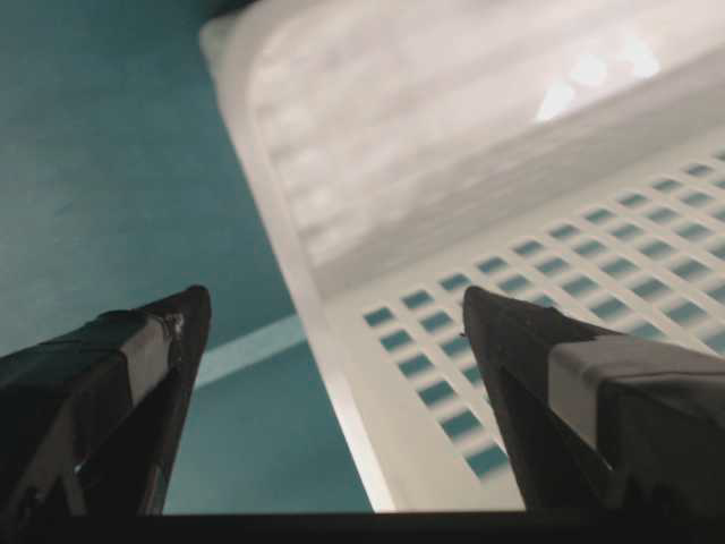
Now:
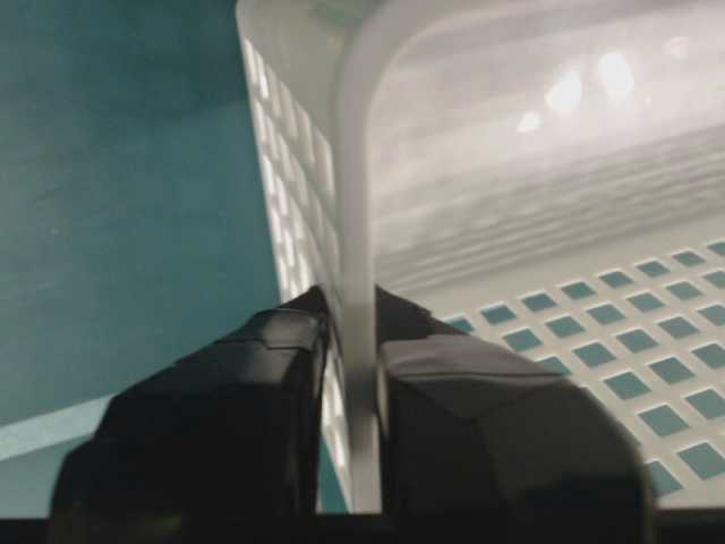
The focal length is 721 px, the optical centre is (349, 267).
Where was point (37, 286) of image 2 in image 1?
[59, 294]
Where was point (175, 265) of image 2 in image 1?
[174, 261]
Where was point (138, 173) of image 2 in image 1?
[129, 184]
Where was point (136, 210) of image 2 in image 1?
[133, 216]
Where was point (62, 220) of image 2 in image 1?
[71, 234]
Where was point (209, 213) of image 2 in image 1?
[196, 211]
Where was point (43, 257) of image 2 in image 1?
[60, 268]
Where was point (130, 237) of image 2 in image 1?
[132, 241]
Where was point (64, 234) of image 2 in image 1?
[74, 245]
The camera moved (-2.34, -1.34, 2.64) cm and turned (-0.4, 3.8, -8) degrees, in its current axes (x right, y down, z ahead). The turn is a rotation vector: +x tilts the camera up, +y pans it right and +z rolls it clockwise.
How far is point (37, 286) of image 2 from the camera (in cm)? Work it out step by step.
In image 1: (59, 294)
Lens distortion: small
Without the rotation = (59, 294) rotated by (0.4, -3.8, 8) degrees = (1, 244)
Parallax in y = 244 − 286 = -42 px
Pixels from centre = 244 − 267 = -23 px
Depth = (focal length × move down − pixels from centre × move ahead) ÷ parallax = (721 × (-1.34) − (-23) × 2.64) ÷ (-42) = (-966.14 − (-60.72)) ÷ (-42) = -905.42 ÷ (-42) = 21.6 cm
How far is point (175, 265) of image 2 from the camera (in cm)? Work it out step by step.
In image 1: (174, 261)
Lens distortion: small
Without the rotation = (174, 261) rotated by (0.4, -3.8, 8) degrees = (126, 228)
Parallax in x = 126 − 175 = -49 px
Pixels from centre = 126 − 349 = -223 px
Depth = (focal length × move right − pixels from centre × move ahead) ÷ parallax = (721 × (-2.34) − (-223) × 2.64) ÷ (-49) = (-1687.14 − (-588.72)) ÷ (-49) = -1098.42 ÷ (-49) = 22.4 cm
